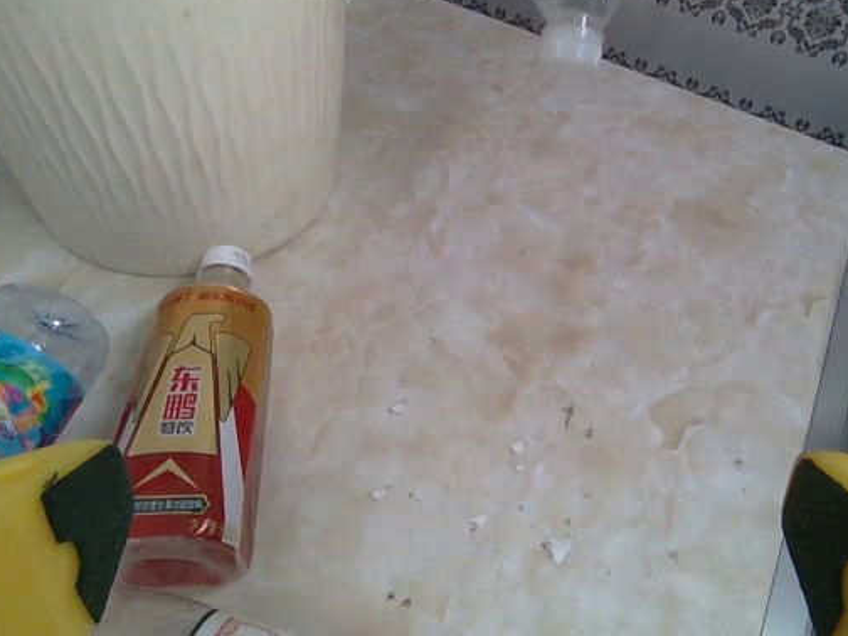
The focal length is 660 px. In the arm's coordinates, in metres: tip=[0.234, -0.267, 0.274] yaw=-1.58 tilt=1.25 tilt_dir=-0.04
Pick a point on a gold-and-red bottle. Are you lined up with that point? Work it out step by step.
Gold-and-red bottle: pixel (190, 426)
Going straight down, the gripper lands: below the picture
Error right in the picture ≈ -0.104 m
Error up in the picture ≈ 0.110 m
Picture right, in the arm's axes = (cos(yaw), sin(yaw)) = (cos(-1.58), sin(-1.58)) = (-0.009, -1.000)
Picture up, in the arm's axes = (-sin(yaw), cos(yaw)) = (1.000, -0.009)
Move = error right × picture right + error up × picture up = -0.104 × (-0.009, -1.000) + 0.110 × (1.000, -0.009) = (0.111, 0.103) m
New position = tip + move = (0.234, -0.267) + (0.111, 0.103) = (0.345, -0.164) m
Distance to move = √(0.111² + 0.103²) = 0.151 m
Lined up (within 0.02 m)? 0.151 ≥ 0.02, so no
